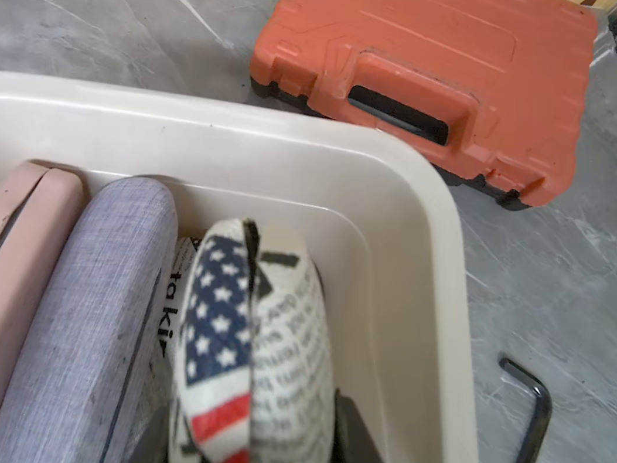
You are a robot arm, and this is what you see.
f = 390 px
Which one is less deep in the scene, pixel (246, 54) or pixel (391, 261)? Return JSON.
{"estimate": "pixel (391, 261)"}
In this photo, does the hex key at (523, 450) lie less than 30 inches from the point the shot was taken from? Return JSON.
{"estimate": true}
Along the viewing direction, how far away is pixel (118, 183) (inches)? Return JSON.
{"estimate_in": 7.2}
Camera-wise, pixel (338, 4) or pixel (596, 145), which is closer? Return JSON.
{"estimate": "pixel (338, 4)"}
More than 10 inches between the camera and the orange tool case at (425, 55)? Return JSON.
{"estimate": true}
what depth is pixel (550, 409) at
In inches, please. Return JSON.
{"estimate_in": 13.5}
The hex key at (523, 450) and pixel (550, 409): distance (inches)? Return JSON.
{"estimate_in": 1.4}
